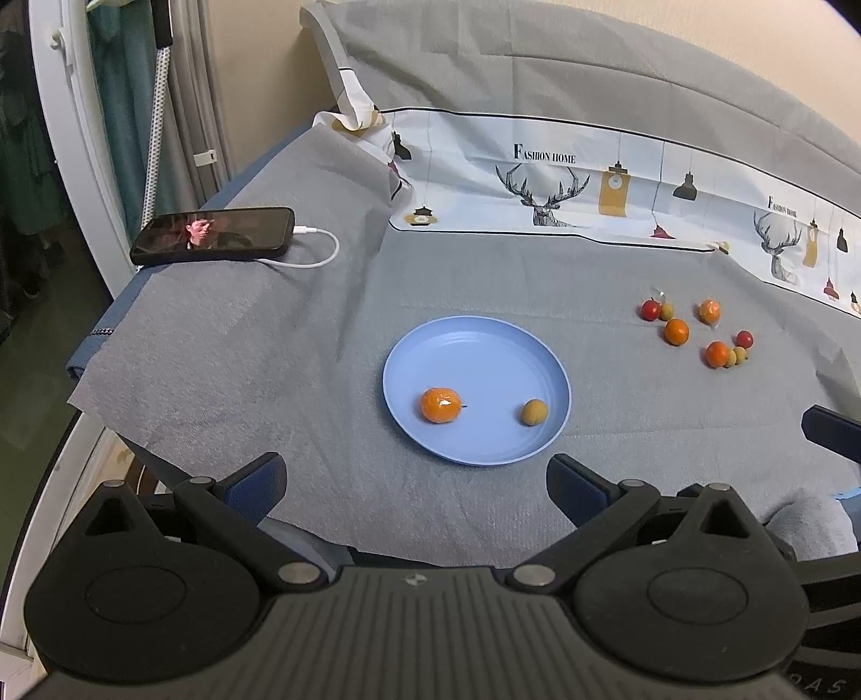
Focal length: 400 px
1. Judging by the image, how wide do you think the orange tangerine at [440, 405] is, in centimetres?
4.3 centimetres
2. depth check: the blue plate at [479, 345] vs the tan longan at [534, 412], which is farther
the blue plate
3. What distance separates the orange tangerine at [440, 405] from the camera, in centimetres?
38.3 centimetres
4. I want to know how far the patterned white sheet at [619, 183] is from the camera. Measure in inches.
26.7 inches
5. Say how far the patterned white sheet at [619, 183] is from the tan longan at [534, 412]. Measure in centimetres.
57.4 centimetres
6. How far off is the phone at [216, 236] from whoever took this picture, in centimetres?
32.5 centimetres
